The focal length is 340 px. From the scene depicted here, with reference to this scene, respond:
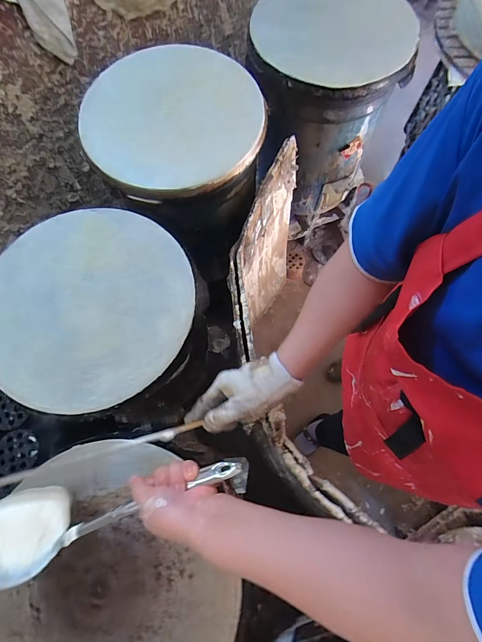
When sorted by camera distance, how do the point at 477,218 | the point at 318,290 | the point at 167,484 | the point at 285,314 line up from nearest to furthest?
1. the point at 477,218
2. the point at 167,484
3. the point at 318,290
4. the point at 285,314

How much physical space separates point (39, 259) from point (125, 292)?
0.170 m

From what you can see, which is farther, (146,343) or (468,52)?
(468,52)

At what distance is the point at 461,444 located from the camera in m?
0.277

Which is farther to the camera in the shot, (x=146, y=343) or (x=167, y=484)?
(x=146, y=343)

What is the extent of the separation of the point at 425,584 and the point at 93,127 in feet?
2.821

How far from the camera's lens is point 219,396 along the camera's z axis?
0.469 meters

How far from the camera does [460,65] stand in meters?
0.825

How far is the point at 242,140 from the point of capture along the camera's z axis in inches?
30.21

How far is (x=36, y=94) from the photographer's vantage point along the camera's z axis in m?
0.864

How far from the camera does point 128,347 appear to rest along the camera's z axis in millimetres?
580

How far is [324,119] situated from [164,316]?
0.636 metres

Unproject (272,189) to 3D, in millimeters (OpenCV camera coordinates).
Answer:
(80, -325, 840)

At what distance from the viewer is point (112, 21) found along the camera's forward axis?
2.805 ft

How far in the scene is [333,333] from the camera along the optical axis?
1.503 ft

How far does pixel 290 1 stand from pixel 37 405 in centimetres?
105.8

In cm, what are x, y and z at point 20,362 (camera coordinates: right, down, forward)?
(-36.9, 7.0, 57.2)

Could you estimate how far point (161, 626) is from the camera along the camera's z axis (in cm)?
45.0

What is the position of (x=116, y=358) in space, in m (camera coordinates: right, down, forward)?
(-0.209, 0.064, 0.573)

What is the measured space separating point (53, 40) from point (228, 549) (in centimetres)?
107.3

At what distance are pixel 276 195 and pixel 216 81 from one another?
28.5 cm

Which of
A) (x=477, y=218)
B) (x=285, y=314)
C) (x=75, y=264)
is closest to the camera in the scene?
(x=477, y=218)

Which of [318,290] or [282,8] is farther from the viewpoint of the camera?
[282,8]
